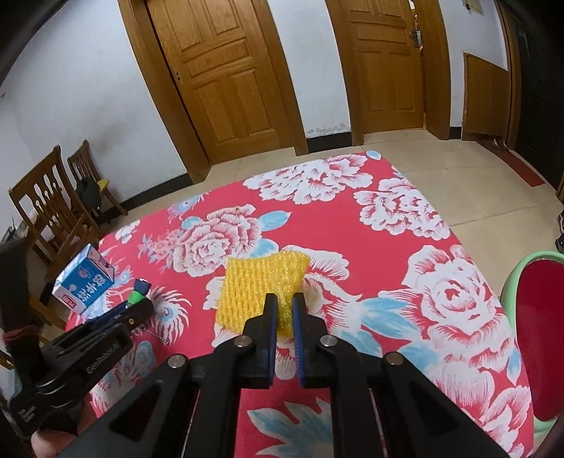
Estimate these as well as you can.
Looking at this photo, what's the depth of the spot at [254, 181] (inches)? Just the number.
12.3
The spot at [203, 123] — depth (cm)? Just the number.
154.0
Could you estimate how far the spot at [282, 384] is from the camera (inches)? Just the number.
4.9
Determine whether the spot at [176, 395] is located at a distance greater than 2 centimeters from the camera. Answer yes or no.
Yes
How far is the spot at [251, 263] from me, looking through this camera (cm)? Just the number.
14.7
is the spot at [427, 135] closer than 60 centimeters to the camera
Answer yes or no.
No
